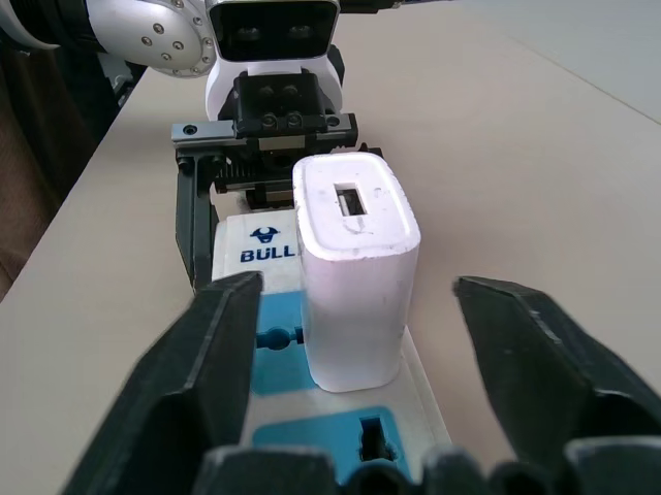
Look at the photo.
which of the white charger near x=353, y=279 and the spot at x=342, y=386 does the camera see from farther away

the spot at x=342, y=386

